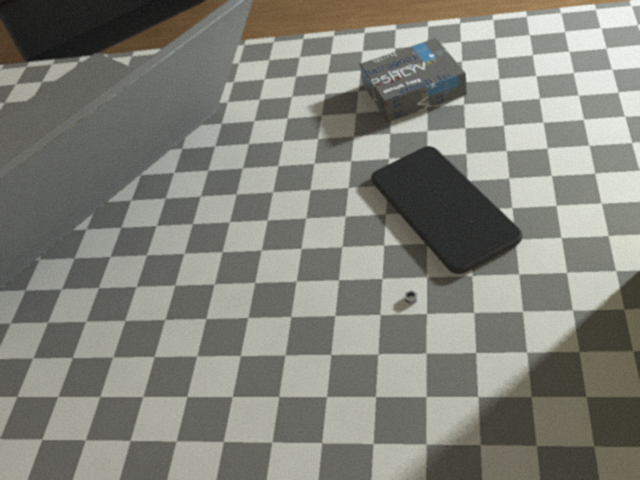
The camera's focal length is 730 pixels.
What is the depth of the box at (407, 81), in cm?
74.6
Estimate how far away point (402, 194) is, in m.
0.657
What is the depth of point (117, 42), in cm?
257.0
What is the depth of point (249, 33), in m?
2.461
